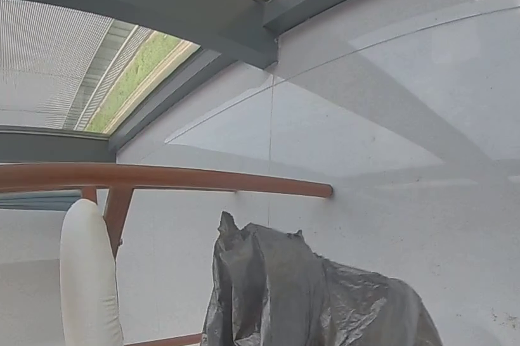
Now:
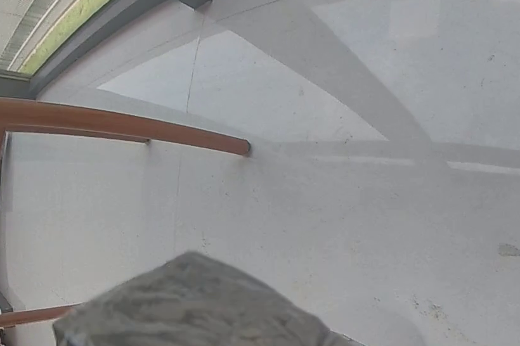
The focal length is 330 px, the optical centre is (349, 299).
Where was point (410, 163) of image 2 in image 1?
[477, 192]
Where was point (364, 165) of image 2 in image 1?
[437, 198]
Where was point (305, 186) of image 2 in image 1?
[385, 220]
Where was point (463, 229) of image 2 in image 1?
out of view
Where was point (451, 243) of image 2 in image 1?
out of view
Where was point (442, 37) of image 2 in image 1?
[490, 75]
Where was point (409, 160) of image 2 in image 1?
[475, 189]
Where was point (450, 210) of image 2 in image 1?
[517, 230]
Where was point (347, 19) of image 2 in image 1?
[403, 69]
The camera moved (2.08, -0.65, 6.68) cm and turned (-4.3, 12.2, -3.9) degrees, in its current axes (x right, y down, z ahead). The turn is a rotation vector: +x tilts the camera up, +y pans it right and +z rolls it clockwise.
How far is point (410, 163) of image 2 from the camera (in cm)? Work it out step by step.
Match in image 1: (477, 192)
Lens distortion: too large to triangulate
Depth by eye ~ 40.8 cm
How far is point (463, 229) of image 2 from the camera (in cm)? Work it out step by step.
Match in image 1: out of view, so can't triangulate
Depth by eye ~ 39.4 cm
